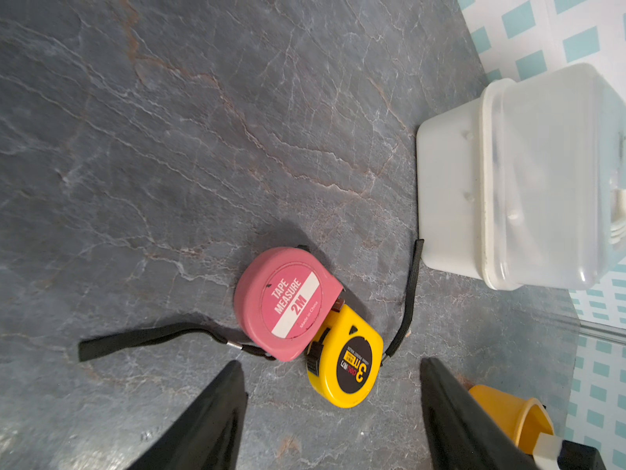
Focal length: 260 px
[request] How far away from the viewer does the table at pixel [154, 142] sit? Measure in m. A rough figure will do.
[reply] The table at pixel [154, 142] sits about 0.14m away.
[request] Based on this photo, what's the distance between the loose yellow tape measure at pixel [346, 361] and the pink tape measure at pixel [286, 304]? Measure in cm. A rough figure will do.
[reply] Somewhere around 6cm.
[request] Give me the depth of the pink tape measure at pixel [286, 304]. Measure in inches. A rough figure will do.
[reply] That's 6in.
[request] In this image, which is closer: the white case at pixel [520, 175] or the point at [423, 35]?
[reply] The white case at pixel [520, 175] is closer to the camera.
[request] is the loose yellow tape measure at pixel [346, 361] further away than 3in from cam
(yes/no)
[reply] yes
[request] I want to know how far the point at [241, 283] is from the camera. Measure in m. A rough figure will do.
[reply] Approximately 0.15m.
